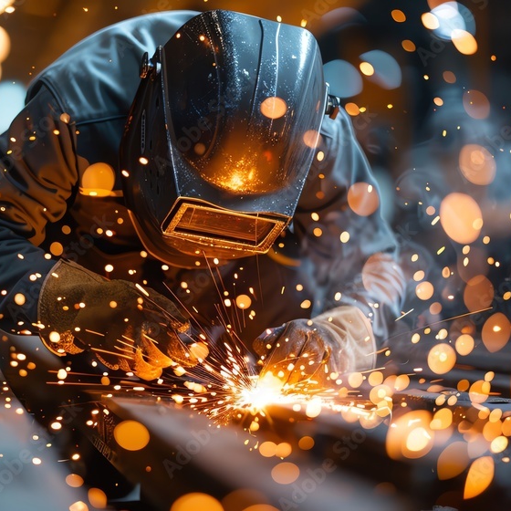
the welding helmet breadth: 22 centimetres.
the work glove at (111, 321) depth (from camera): 134 centimetres.
distance from camera to the protective jacket at (95, 226): 153 centimetres.
